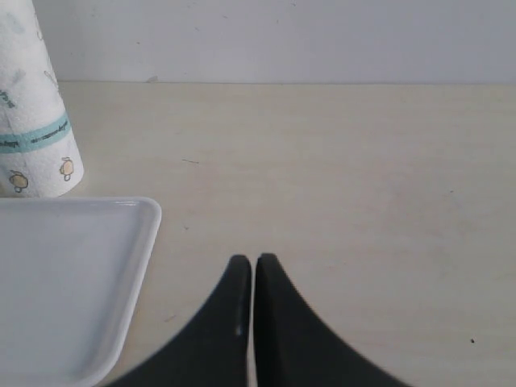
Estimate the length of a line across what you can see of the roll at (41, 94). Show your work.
True size ≈ 15.8 cm
Endpoints: (41, 35), (41, 196)
Size in pixels = 196 - 35 = 161 px
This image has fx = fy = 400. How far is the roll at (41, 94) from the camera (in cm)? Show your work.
Distance from the camera = focal length · true size / size in pixels = 400 · 15.8 / 161 = 39.3 cm
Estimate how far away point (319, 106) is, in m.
0.590
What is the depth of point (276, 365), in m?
0.066
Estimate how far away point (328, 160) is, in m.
0.472
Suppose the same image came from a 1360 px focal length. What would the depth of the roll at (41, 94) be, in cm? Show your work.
Distance from the camera = focal length · true size / size in pixels = 1360 · 15.8 / 161 = 133.5 cm
